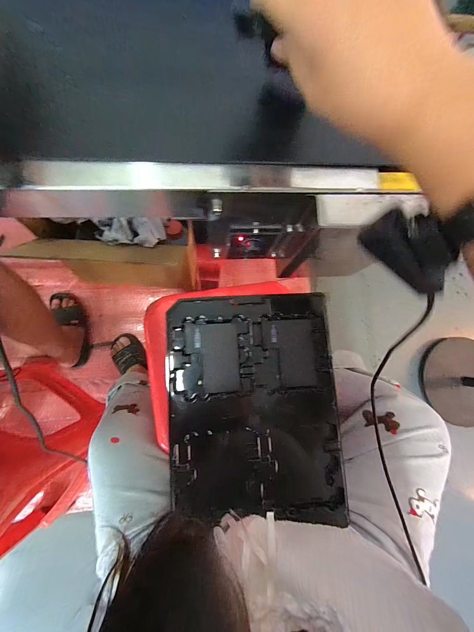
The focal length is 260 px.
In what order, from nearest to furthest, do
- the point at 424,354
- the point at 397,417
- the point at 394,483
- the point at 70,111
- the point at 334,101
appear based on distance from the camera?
the point at 334,101 → the point at 70,111 → the point at 394,483 → the point at 397,417 → the point at 424,354

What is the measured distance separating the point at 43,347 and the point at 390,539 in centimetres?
87.9

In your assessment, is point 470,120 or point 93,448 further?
point 93,448

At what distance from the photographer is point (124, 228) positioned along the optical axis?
62.0cm

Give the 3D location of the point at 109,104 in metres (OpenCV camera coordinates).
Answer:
(-0.151, -0.251, 0.313)

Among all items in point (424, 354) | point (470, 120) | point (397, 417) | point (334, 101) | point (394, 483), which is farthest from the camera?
point (424, 354)

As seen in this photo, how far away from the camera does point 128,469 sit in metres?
0.484

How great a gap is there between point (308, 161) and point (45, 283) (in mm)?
947

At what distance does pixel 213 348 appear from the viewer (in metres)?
0.344

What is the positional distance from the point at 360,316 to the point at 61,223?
1.059m

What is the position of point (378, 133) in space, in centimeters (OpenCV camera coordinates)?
(8.1, -10.5, 15.1)

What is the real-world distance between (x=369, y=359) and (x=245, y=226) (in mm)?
973

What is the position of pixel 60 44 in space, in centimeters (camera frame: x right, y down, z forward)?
(-18.4, -28.3, 27.5)

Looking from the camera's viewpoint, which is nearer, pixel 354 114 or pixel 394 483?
pixel 354 114

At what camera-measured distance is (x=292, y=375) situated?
1.141 feet

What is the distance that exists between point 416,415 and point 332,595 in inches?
17.41

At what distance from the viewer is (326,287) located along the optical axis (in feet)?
3.553

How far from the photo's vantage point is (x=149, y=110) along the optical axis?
34.2 centimetres

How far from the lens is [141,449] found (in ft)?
1.668

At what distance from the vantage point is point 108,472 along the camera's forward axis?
471mm

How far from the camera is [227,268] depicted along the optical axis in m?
0.994

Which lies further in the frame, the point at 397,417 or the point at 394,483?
the point at 397,417

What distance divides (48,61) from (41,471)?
67.9 cm
